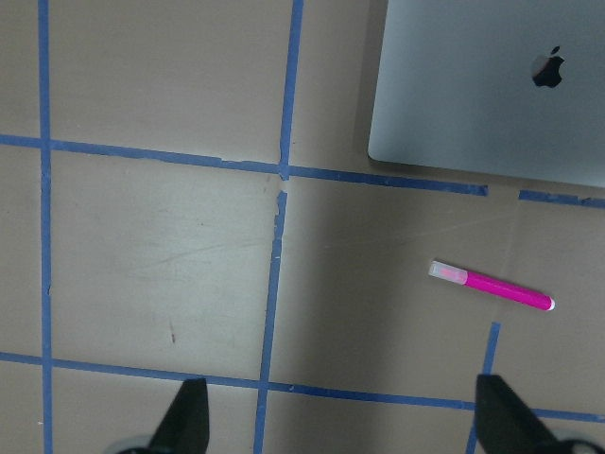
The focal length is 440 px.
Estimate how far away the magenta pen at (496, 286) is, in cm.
46.7
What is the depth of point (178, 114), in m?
0.43
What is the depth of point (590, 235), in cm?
45.1
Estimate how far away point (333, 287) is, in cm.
46.7
